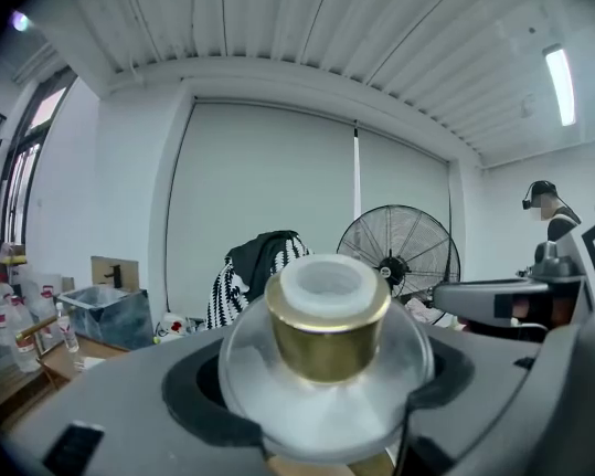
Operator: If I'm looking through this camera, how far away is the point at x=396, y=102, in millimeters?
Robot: 1365
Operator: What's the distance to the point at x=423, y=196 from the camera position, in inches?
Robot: 67
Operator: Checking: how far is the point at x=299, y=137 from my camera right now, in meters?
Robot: 1.42
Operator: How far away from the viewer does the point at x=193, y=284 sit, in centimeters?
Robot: 123
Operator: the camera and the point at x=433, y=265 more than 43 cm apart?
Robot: Yes.
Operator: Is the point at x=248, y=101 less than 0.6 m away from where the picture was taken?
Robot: No.
